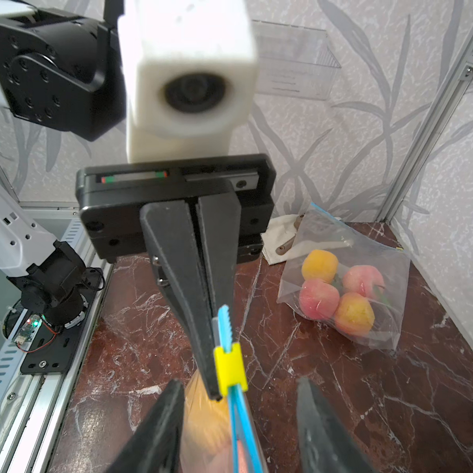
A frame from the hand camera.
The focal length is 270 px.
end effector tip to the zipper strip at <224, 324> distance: 23 mm
